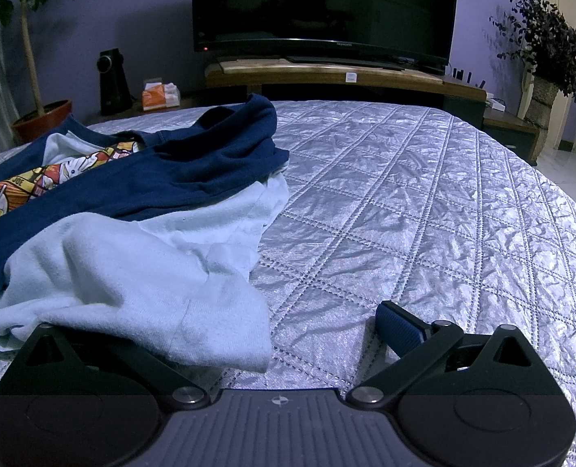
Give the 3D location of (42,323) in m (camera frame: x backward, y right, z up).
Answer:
(-0.070, -0.079, -0.029)

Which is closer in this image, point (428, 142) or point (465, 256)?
point (465, 256)

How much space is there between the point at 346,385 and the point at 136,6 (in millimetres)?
1297

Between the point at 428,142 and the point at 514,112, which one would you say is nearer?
the point at 428,142

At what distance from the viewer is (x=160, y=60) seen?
0.960m

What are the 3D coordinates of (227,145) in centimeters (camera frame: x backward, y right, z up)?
(-24.2, -5.1, 7.4)

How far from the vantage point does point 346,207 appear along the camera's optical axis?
215mm

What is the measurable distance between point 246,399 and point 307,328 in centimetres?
8.5

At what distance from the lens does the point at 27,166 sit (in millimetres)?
236

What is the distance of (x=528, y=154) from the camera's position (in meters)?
1.176

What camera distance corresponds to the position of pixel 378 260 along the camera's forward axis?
17.3 cm

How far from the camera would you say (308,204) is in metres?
0.216

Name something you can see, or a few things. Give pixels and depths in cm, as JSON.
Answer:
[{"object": "tissue box", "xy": [161, 93], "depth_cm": 82.0}, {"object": "speaker", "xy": [112, 81], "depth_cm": 78.5}, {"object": "TV", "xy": [322, 8], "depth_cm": 76.9}]

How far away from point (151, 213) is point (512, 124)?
1538mm

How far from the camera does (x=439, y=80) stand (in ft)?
2.866

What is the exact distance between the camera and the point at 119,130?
1.123ft

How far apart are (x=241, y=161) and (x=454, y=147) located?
0.283 m

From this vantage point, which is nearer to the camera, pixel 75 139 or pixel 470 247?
pixel 470 247
